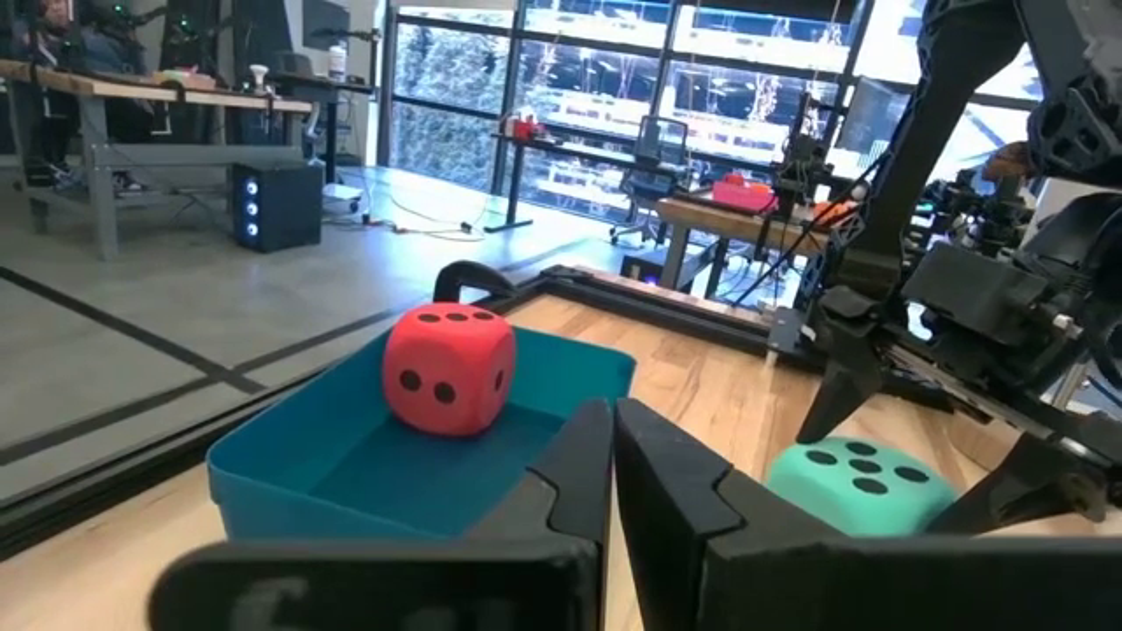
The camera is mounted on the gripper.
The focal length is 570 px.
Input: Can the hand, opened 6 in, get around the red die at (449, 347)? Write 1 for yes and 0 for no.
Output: 1
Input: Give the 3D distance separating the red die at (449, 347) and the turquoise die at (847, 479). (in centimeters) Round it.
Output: 26
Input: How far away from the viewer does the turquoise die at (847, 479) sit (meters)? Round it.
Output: 0.31
